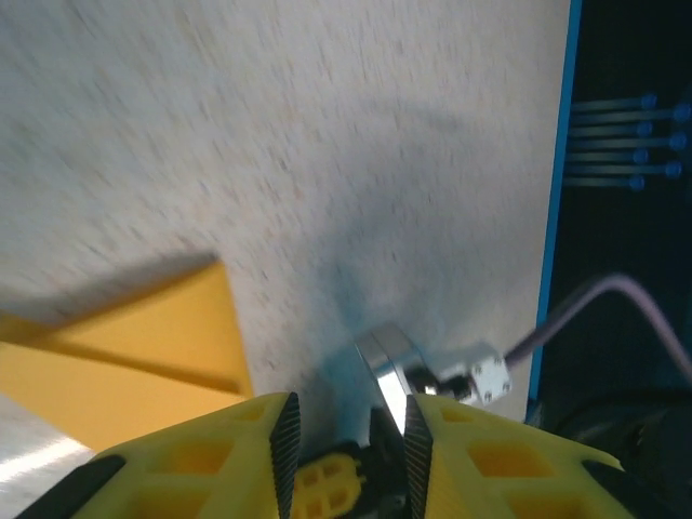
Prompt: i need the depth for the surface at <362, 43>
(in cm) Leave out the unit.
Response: 22.9

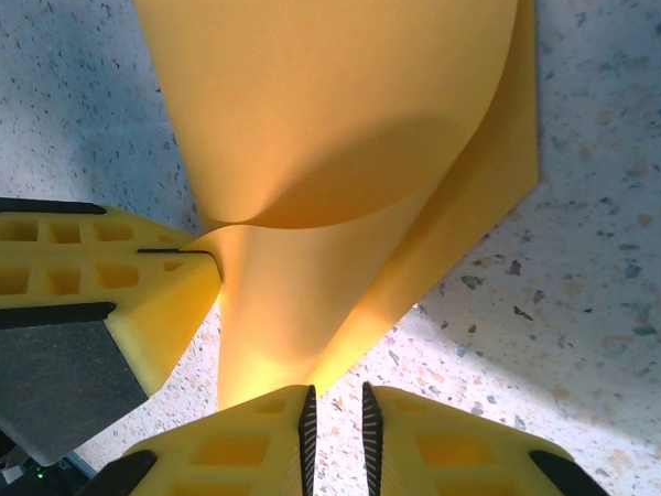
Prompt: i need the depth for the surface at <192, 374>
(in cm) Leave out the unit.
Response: 18.4

